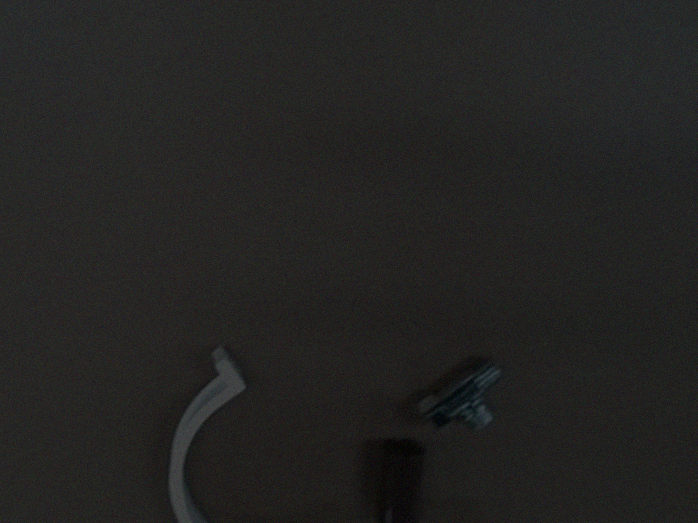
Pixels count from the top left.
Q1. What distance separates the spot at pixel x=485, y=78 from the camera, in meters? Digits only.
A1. 0.539

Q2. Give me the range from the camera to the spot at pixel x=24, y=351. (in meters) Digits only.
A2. 0.529

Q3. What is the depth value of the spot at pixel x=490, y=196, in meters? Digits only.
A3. 0.557

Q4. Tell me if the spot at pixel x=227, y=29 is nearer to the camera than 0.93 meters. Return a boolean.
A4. true

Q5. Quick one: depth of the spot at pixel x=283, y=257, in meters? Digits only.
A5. 0.543

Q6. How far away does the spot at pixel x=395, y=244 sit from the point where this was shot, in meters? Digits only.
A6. 0.554

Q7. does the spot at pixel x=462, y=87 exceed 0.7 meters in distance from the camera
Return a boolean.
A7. false

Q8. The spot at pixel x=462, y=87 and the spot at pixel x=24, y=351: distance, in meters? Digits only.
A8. 0.328

